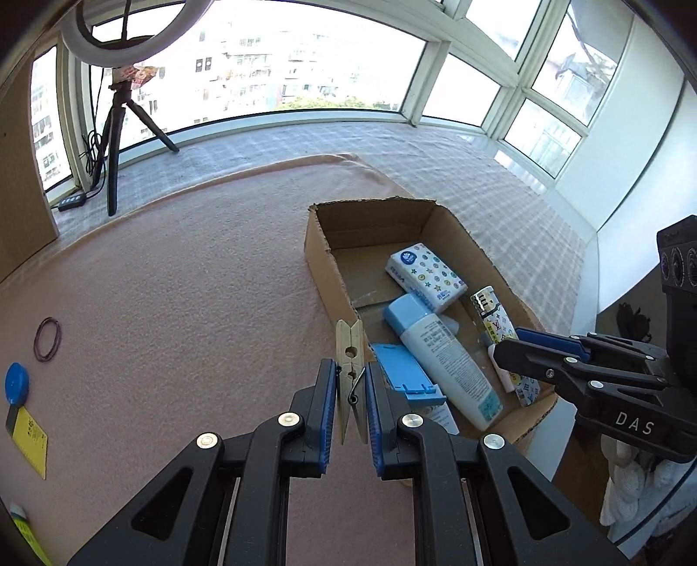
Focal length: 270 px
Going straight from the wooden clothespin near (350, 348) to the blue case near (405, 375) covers 91 mm.
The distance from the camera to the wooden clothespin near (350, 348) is 126 mm.
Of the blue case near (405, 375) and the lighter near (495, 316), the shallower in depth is the lighter.
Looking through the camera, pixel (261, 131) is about 468 mm away.
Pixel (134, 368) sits 171 mm from the camera.
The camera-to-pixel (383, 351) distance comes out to 222 mm.
